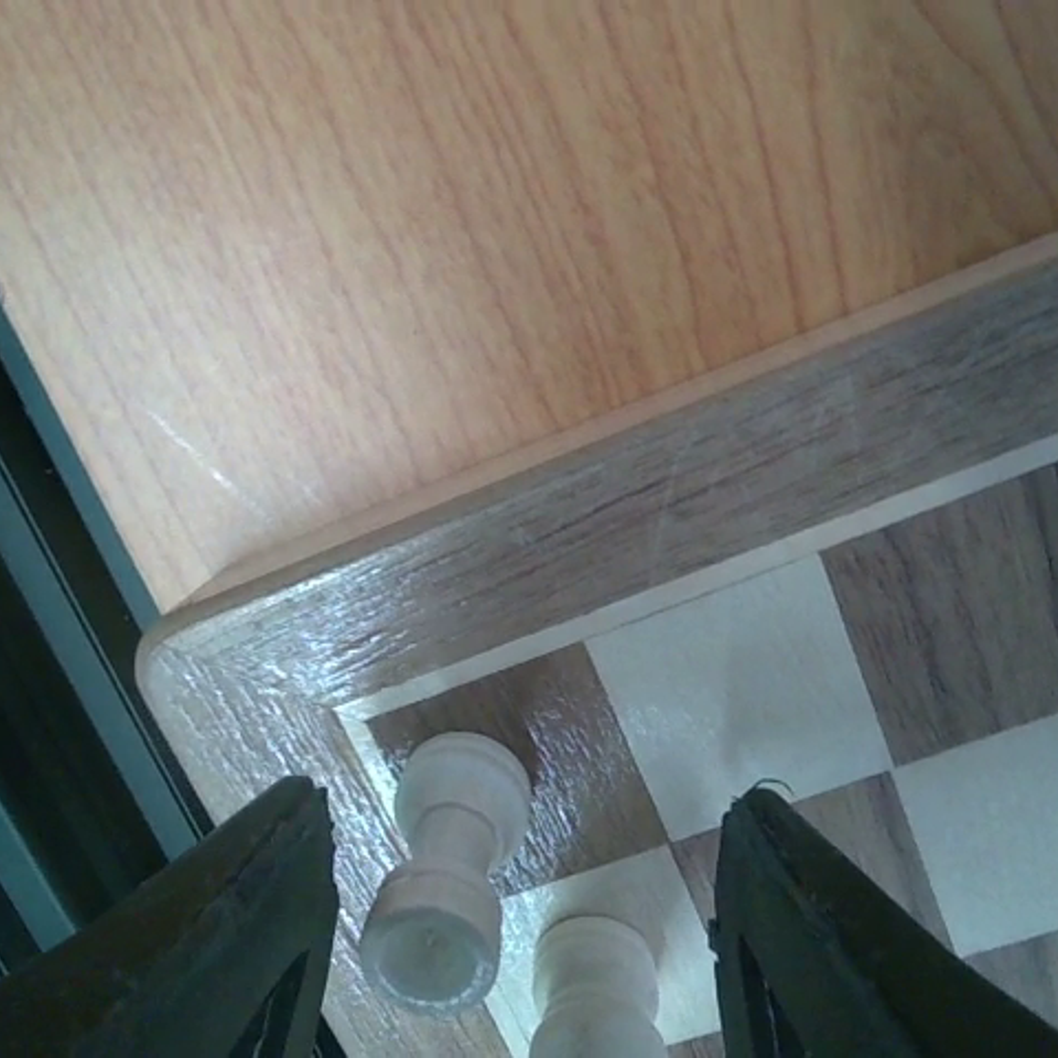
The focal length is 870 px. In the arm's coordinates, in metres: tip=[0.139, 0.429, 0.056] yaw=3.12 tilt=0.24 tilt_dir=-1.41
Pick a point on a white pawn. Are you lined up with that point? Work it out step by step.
White pawn: pixel (430, 937)
Going straight down, the gripper lands at: (538, 771)
Offset right in the picture ~ -0.010 m
Offset up in the picture ~ -0.005 m
Picture right, in the arm's axes = (cos(yaw), sin(yaw)) = (cos(3.12), sin(3.12)) = (-1.000, 0.022)
Picture up, in the arm's axes = (-sin(yaw), cos(yaw)) = (-0.022, -1.000)
Move = offset right * picture right + offset up * picture up = -0.010 * (-1.000, 0.022) + (-0.005) * (-0.022, -1.000) = (0.010, 0.005) m
New position = tip + move = (0.139, 0.429) + (0.010, 0.005) = (0.149, 0.434) m
Distance to move = sqrt(0.010**2 + 0.005**2) = 0.011 m
Lined up (within 0.02 m)? 0.011 < 0.02, so yes
